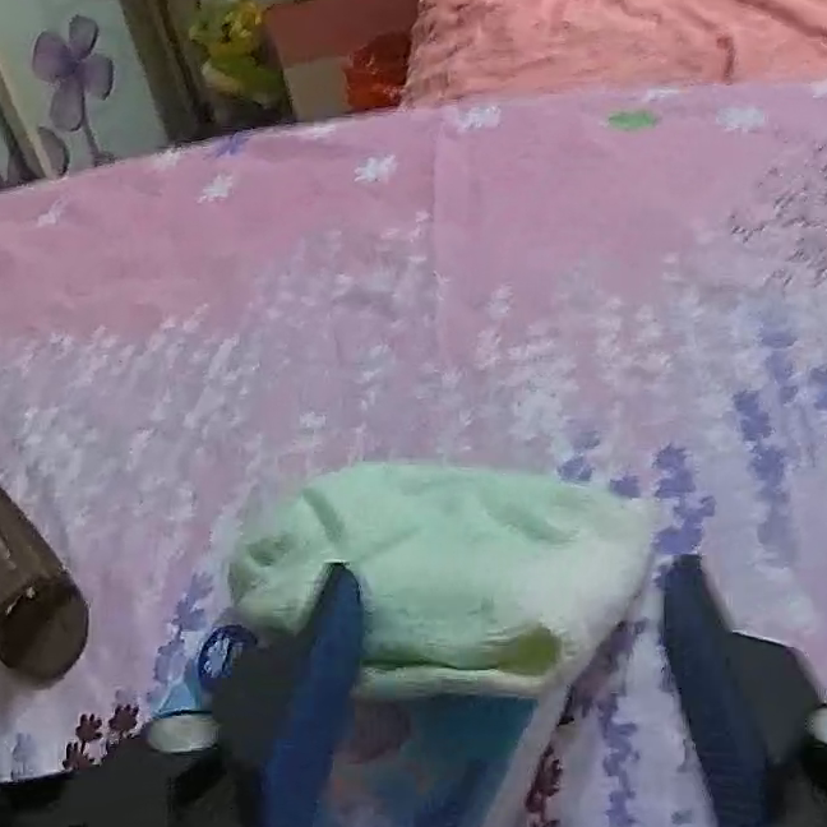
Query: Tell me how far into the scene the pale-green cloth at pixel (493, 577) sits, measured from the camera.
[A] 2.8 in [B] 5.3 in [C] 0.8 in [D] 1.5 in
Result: [B] 5.3 in
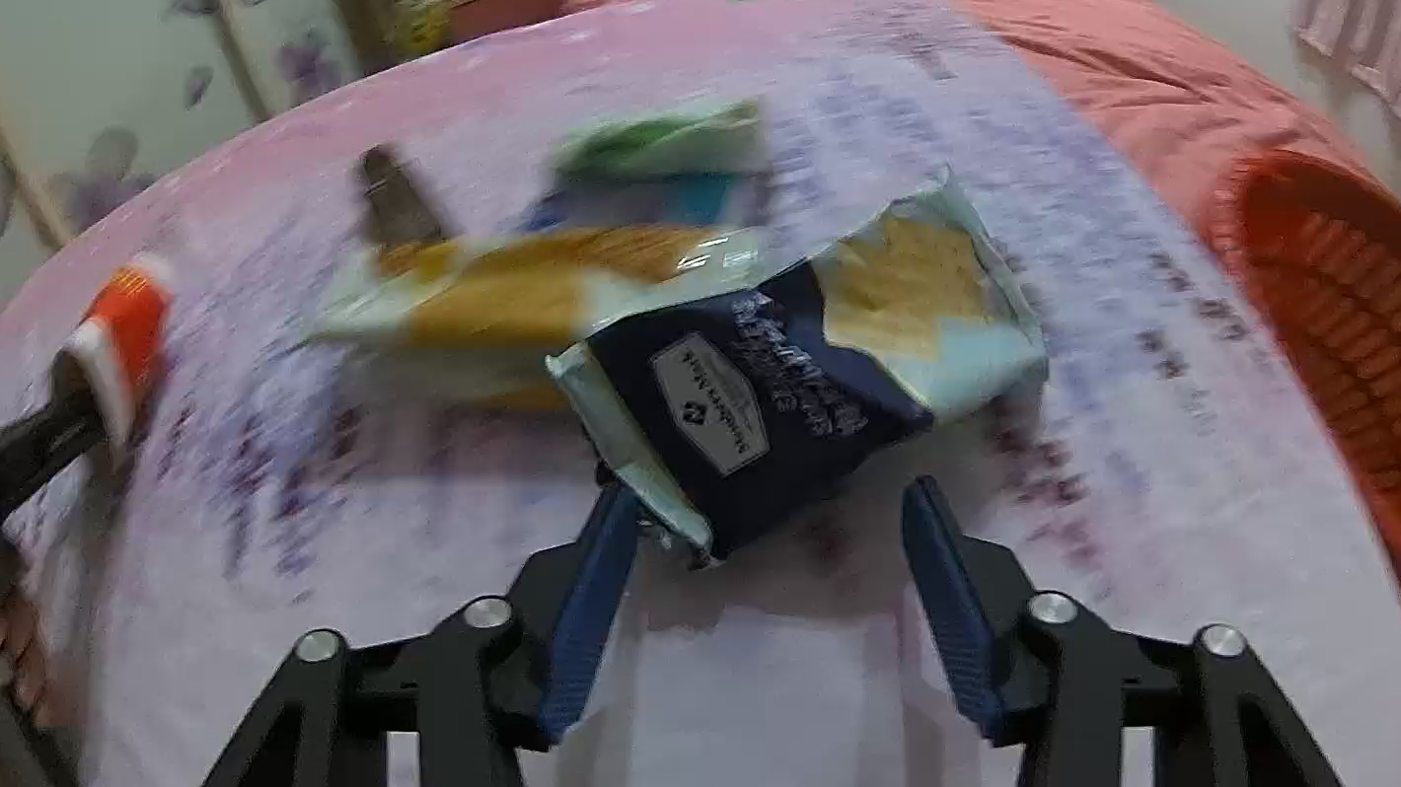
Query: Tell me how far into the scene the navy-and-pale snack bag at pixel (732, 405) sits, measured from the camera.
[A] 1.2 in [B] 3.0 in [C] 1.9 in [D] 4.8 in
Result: [D] 4.8 in
